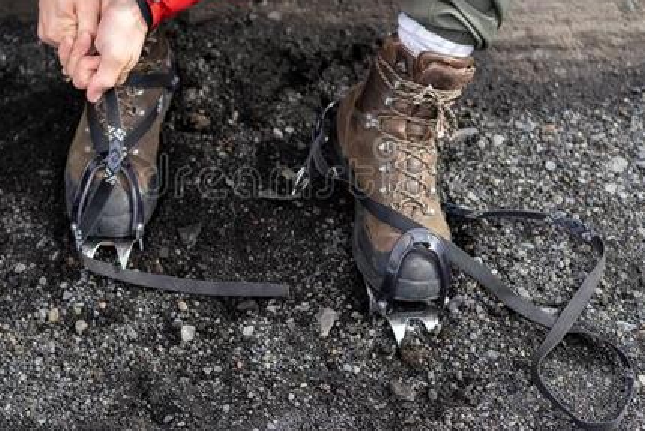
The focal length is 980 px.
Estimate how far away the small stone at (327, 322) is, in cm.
218.4
